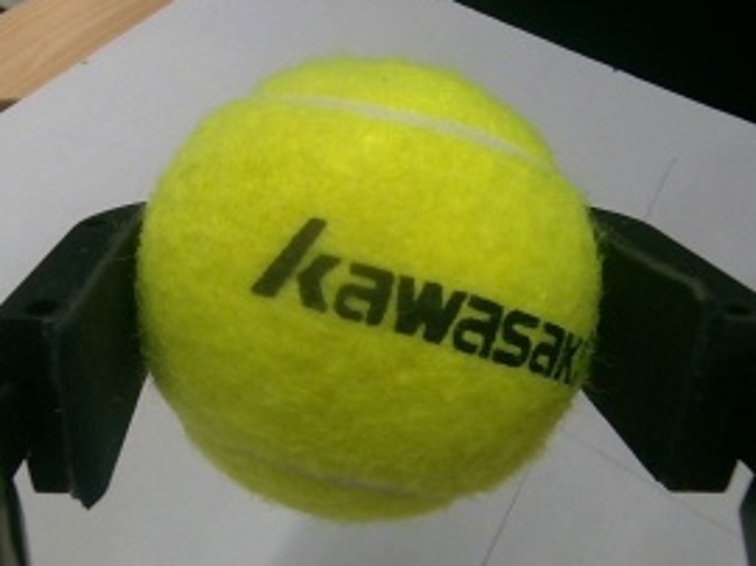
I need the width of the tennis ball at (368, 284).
approx. 6.8 centimeters
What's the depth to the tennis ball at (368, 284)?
approx. 7.5 centimeters
